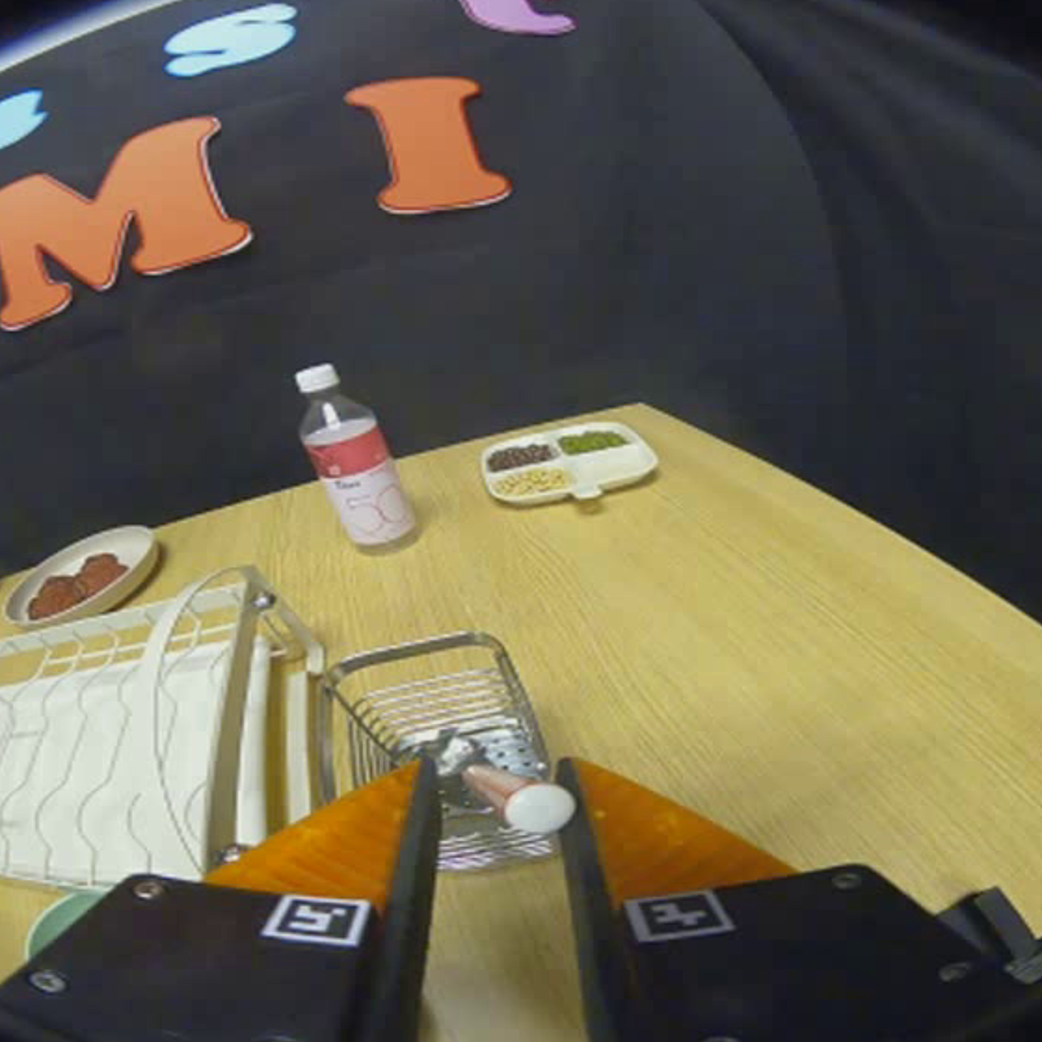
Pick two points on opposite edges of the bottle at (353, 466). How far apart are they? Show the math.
Physical size ≈ 15.3 cm
Opposite edges: (314, 367), (384, 543)
Size in pixels = sqrt((384 - 314)^2 + (543 - 367)^2) = 189 px
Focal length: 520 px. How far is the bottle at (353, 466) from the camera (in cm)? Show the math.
Depth = focal length * physical size / size in pixels = 520 * 15.3 / 189 = 42.1 cm
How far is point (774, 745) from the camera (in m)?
0.209
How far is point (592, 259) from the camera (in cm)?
57.6
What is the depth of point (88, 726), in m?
0.293
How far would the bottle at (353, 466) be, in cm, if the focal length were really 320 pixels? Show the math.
Depth = focal length * physical size / size in pixels = 320 * 15.3 / 189 = 25.9 cm
